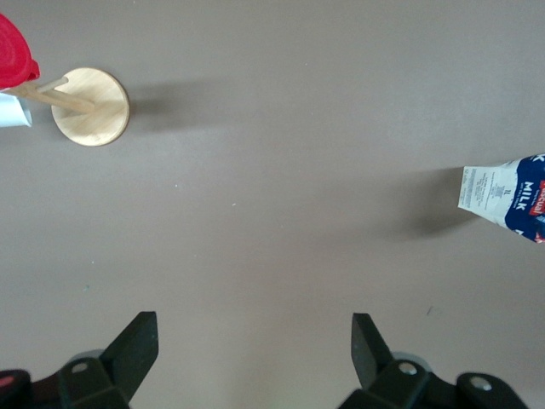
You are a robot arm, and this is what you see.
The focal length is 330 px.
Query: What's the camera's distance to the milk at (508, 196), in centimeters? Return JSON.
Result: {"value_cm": 46.0}
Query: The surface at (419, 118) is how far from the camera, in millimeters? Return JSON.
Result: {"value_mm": 546}
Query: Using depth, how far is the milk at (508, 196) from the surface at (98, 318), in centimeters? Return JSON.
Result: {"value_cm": 70.7}
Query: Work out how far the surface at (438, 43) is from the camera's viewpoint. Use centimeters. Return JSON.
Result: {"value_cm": 52.8}
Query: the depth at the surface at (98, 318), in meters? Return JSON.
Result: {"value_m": 0.606}
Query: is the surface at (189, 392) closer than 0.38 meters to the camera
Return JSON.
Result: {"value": false}
